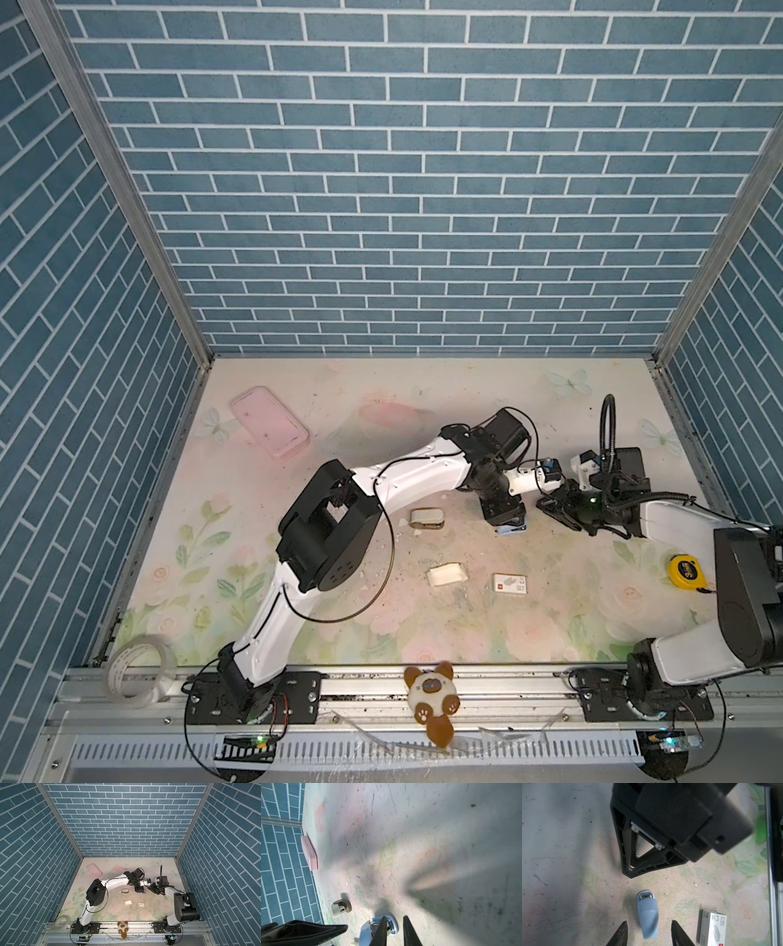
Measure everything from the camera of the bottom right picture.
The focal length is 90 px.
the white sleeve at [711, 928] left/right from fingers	0.10 m to the right.
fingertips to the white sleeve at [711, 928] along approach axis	0.03 m.
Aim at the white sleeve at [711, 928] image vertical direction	Down.
